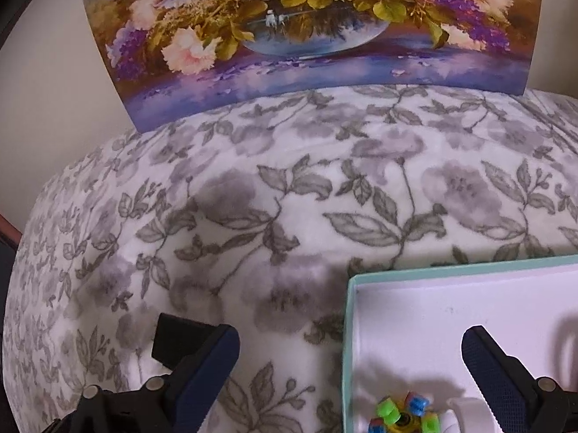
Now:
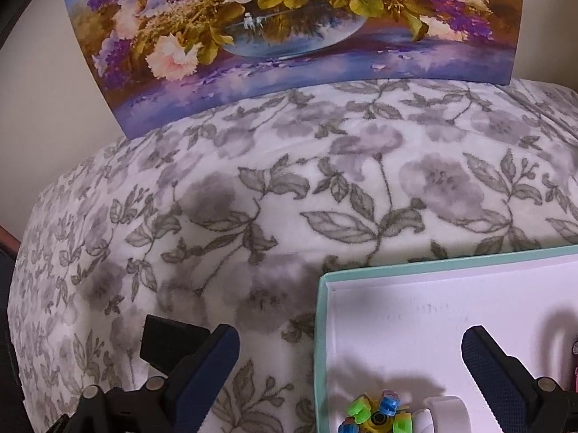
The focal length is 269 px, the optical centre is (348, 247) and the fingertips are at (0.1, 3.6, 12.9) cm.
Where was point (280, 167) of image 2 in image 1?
[302, 167]
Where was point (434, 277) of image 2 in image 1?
[456, 282]
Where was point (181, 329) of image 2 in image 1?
[196, 328]
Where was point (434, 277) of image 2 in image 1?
[455, 282]
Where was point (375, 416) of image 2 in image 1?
[404, 416]
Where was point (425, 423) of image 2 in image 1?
[448, 423]
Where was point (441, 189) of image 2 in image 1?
[461, 195]
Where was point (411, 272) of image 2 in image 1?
[434, 276]
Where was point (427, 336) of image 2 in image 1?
[448, 339]
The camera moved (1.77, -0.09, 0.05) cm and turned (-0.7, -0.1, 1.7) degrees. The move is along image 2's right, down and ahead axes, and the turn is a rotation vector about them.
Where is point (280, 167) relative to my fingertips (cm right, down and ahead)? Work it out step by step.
Same point in image 1: (302, 167)
Lens distortion: small
With the camera's turn undone = (302, 167) rotated by (0.7, 0.1, -1.7) degrees = (300, 165)
Parallax in x = 300 - 280 = 20 px
Pixels from centre = 300 - 348 = -48 px
Depth = (focal length * move right - pixels from centre * move ahead) / parallax = (269 * 1.77 - (-48) * 0.05) / 20 = (476.13 - (-2.4)) / 20 = 478.53 / 20 = 23.9 cm
Right of the camera ≈ -6.3 cm
Down from the camera ≈ -7.5 cm
From the fingertips = (right, down, depth) - fingertips = (-6.3, -7.5, 23.9) - (0.1, 3.6, 12.9) = (-6.4, -11.1, 11.0) cm
Is that point where the fingertips would close? no
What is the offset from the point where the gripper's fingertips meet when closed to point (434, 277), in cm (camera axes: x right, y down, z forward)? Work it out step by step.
Same point in image 1: (456, 282)
Lens distortion: too large to triangulate
Depth ≈ 17.3 cm
Right of the camera ≈ 5.8 cm
Down from the camera ≈ 2.0 cm
From the fingertips = (right, down, depth) - fingertips = (5.8, 2.0, 17.3) - (0.1, 3.6, 12.9) = (5.7, -1.6, 4.4) cm
Is that point where the fingertips would close? no
